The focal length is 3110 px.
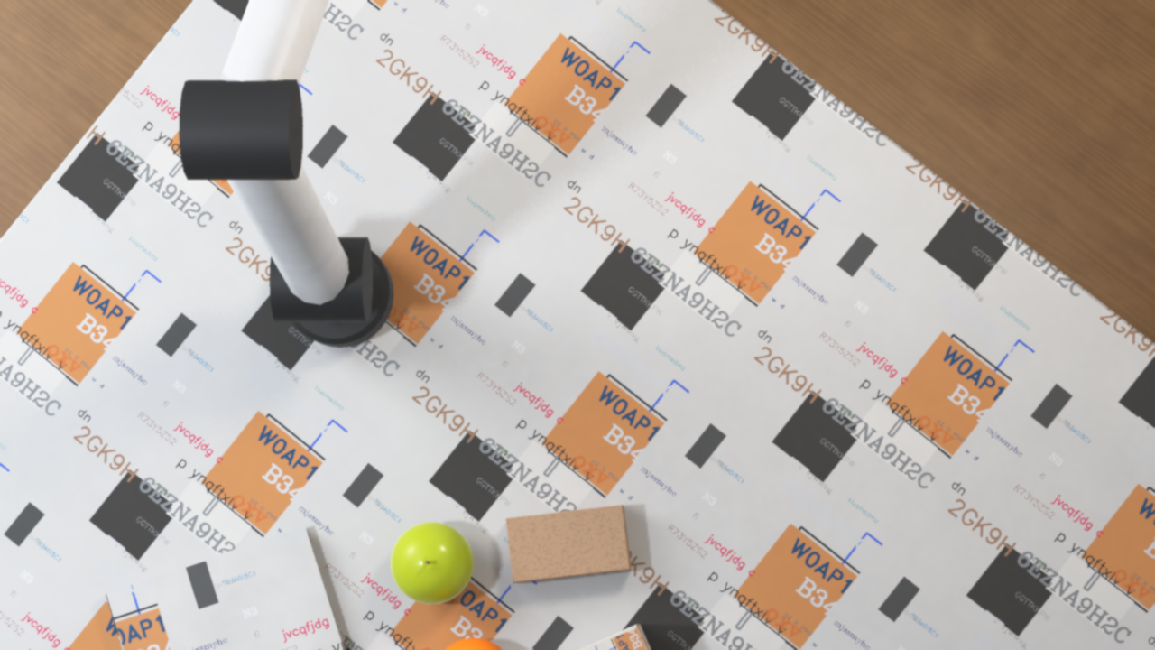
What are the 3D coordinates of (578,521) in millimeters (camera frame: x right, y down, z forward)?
(1, 144, 2281)

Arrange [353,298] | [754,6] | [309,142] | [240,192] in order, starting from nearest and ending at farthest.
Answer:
1. [240,192]
2. [353,298]
3. [309,142]
4. [754,6]

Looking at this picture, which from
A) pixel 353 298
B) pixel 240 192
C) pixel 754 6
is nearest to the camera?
pixel 240 192

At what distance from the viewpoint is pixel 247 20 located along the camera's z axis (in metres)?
1.901

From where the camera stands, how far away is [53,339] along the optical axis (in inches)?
92.18

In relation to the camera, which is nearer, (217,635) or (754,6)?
(217,635)

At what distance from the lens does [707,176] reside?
7.625 ft

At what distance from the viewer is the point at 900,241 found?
7.583 ft

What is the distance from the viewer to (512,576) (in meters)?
2.280

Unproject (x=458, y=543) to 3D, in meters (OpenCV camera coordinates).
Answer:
(-0.086, 0.159, 2.266)

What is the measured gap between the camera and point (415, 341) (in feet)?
7.629

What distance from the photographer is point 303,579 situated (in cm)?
230.0

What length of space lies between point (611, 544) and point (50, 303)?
46.2cm

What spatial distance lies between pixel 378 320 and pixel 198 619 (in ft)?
0.848

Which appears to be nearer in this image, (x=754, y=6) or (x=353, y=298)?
(x=353, y=298)

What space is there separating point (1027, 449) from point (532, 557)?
0.373 meters

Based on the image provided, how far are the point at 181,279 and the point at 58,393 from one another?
126 millimetres

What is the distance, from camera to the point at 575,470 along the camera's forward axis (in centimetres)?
230.9

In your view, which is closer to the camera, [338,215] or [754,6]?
[338,215]

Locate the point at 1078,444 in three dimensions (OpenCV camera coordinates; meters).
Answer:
(0.369, 0.088, 2.290)

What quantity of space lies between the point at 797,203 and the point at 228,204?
427 mm

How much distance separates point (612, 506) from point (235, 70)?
1.789 feet

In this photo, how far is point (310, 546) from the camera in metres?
2.302
